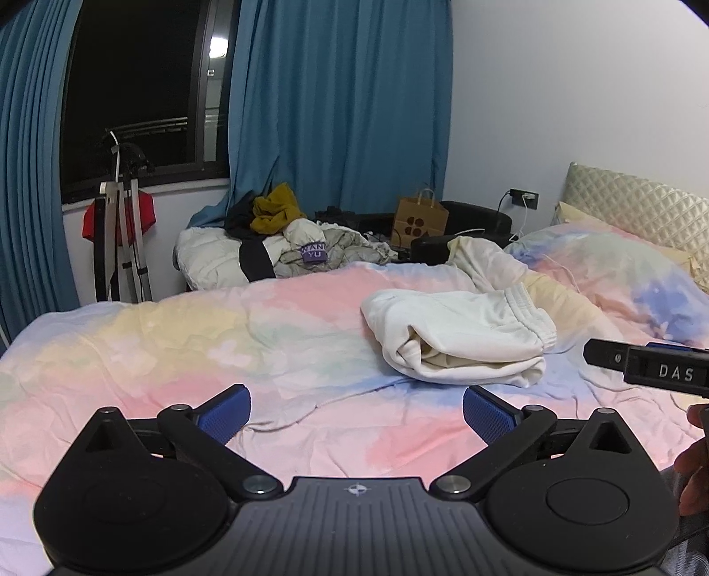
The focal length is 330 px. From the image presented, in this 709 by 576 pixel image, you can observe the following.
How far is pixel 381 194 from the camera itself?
81.16 inches

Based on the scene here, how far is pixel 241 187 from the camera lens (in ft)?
5.140

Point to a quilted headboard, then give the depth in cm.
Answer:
(638, 213), 100.4 cm

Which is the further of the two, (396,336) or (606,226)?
(606,226)

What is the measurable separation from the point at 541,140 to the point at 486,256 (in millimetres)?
1077

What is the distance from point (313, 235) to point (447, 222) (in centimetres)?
92.1

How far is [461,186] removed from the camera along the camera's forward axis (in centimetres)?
204.8

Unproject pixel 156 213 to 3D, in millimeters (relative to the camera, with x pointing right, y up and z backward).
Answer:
(-1125, 530, -1531)

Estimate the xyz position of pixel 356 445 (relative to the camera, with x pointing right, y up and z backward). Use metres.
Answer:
(-0.006, -0.170, -0.392)

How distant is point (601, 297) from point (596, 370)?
1.113 ft

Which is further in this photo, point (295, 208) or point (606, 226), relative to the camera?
point (295, 208)

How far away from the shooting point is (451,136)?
2.010 metres

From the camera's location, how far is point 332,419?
1.417ft

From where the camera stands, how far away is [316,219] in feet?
5.748

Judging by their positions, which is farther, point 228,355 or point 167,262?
point 167,262

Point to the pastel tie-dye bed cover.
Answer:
[177,355]

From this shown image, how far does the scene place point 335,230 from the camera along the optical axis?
4.749 ft

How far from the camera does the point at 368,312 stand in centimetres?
59.9

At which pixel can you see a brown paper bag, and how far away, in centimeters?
(419, 222), 186.5 centimeters

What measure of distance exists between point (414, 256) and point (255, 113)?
1139mm
